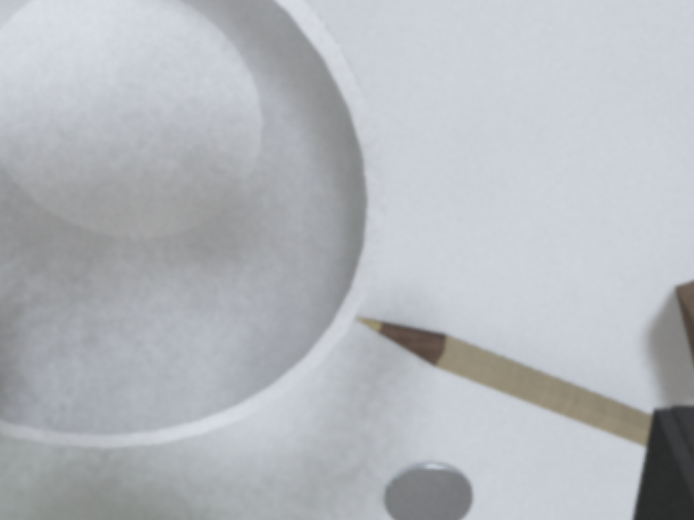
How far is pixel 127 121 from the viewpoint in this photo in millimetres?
177

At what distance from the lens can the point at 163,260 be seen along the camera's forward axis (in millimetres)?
189

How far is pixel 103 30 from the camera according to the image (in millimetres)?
167

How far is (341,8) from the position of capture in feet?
0.550

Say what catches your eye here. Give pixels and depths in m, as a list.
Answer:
- coin [428,497]: 0.231 m
- pencil [560,396]: 0.206 m

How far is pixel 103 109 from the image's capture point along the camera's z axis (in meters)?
0.176
